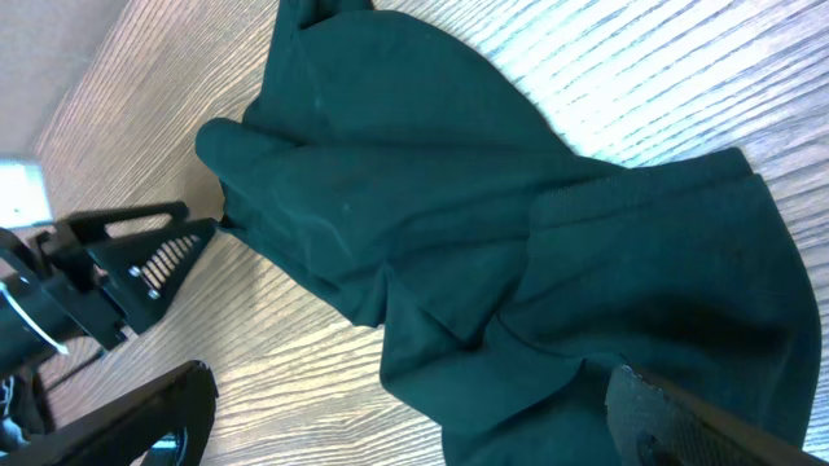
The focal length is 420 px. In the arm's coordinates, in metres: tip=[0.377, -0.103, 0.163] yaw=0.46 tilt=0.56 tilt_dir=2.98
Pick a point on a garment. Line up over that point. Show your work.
Garment: at (545, 266)
Where the gripper would land: (535, 270)
Gap right in the image ≈ 0.006 m
Gap up in the image ≈ 0.003 m
Image right, in the arm's axes = (cos(yaw), sin(yaw)) = (cos(0.46), sin(0.46)) = (0.896, 0.444)
Image up, in the arm's axes = (-sin(yaw), cos(yaw)) = (-0.444, 0.896)
Move = gap right × image right + gap up × image up = 0.006 × (0.896, 0.444) + 0.003 × (-0.444, 0.896) = (0.004, 0.005) m
Goal = tip + move = (0.377, -0.103) + (0.004, 0.005) = (0.381, -0.098) m
Distance to move = √(0.004² + 0.005²) = 0.006 m
Already lined up (within 0.02 m)? 0.006 < 0.02, so yes
